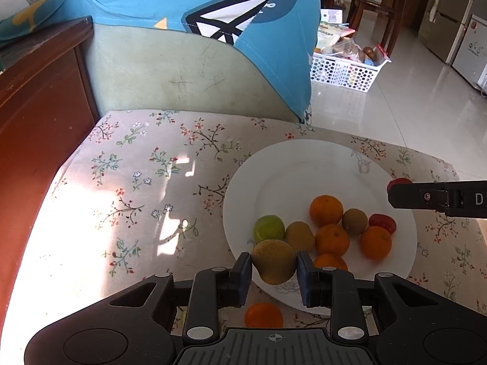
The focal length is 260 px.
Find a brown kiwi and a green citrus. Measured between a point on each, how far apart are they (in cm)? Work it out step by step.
Brown kiwi: pixel (300, 236), depth: about 21.8 cm
Green citrus: pixel (269, 229), depth: about 21.3 cm
Difference across the image: about 2.7 cm
Depth difference = 21.8 - 21.3 = 0.5 cm
Total distance = sqrt(difference across the image^2 + depth difference^2) = sqrt(2.7^2 + 0.5^2) = 2.7 cm
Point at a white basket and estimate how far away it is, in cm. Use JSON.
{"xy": [345, 69], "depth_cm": 106.5}
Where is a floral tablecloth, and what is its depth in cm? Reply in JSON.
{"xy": [138, 182], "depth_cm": 25.7}
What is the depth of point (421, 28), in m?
2.522
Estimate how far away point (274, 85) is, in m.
0.297
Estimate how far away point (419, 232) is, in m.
0.271
